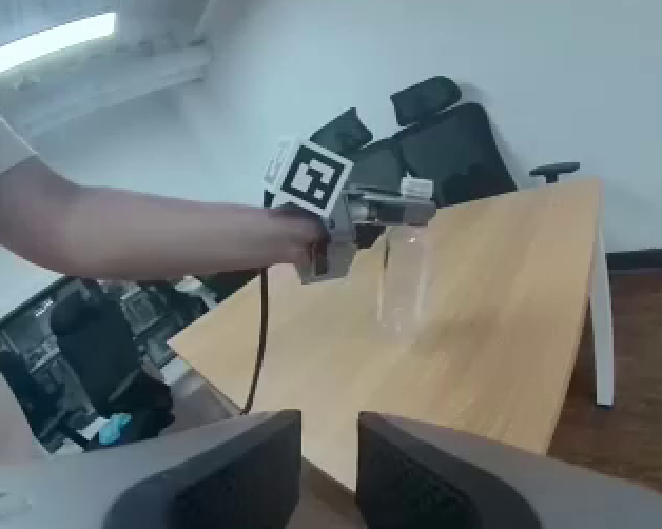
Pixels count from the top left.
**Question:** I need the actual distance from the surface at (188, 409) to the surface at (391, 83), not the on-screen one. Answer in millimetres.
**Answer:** The segment joining the surface at (188, 409) and the surface at (391, 83) has a length of 2032 millimetres.

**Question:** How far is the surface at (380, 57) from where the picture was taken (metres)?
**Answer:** The surface at (380, 57) sits 1.175 metres from the camera.

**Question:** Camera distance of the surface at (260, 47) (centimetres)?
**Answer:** In camera coordinates, the surface at (260, 47) has a depth of 149.4 centimetres.

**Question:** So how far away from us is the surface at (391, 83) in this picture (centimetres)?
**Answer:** The surface at (391, 83) sits 121.1 centimetres from the camera.

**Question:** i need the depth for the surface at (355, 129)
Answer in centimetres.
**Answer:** The range from the camera to the surface at (355, 129) is 97.5 centimetres.

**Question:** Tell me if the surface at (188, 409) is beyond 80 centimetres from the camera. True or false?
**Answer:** True

